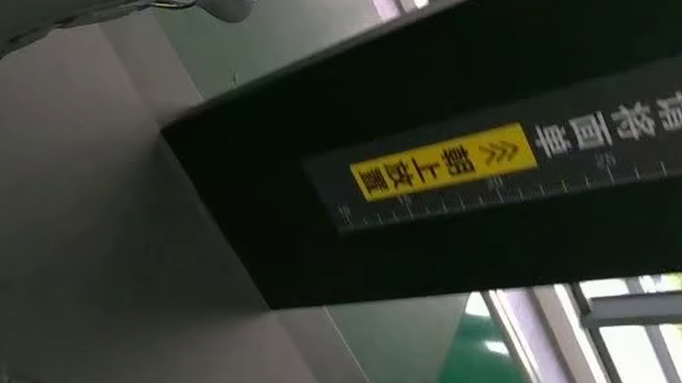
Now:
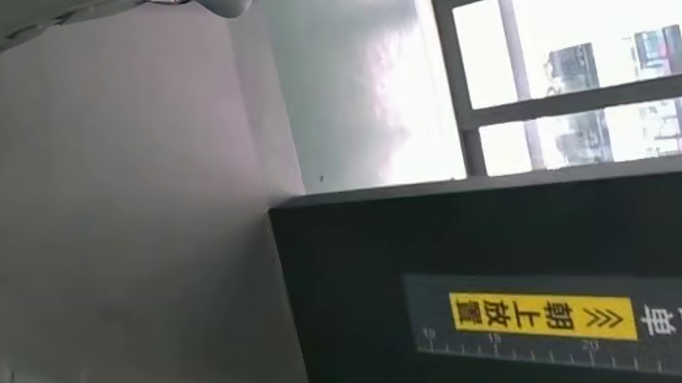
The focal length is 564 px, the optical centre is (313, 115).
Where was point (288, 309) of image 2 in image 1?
[218, 221]
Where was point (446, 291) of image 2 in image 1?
[347, 165]
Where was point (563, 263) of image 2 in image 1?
[447, 104]
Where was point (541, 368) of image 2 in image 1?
[455, 217]
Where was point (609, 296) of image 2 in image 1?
[500, 126]
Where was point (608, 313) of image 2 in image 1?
[503, 145]
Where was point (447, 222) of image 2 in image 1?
[326, 92]
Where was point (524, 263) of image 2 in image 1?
[410, 115]
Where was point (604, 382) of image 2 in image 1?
[516, 216]
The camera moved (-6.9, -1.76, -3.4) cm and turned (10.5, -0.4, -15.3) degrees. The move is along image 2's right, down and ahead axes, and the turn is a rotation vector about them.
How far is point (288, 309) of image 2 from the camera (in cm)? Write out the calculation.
Same point in image 1: (218, 221)
Lens distortion: small
With the camera's turn undone = (218, 221) rotated by (-10.5, 0.4, 15.3) degrees = (178, 301)
Disparity in x = 178 - 288 = -110 px
Pixels from centre = 178 - 313 = -135 px
Depth = (focal length * move right - pixels from centre * move ahead) / disparity = (564 * (-6.9) - (-135) * (-3.4)) / (-110) = (-3891.6 - 459) / (-110) = -4350.6 / (-110) = 39.6 cm
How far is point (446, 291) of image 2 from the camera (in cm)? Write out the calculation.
Same point in image 1: (347, 165)
Lens distortion: small
With the camera's turn undone = (347, 165) rotated by (-10.5, 0.4, 15.3) degrees = (323, 279)
Disparity in x = 323 - 446 = -123 px
Pixels from centre = 323 - 313 = 10 px
Depth = (focal length * move right - pixels from centre * move ahead) / disparity = (564 * (-6.9) - 10 * (-3.4)) / (-123) = (-3891.6 - (-34)) / (-123) = -3857.6 / (-123) = 31.4 cm
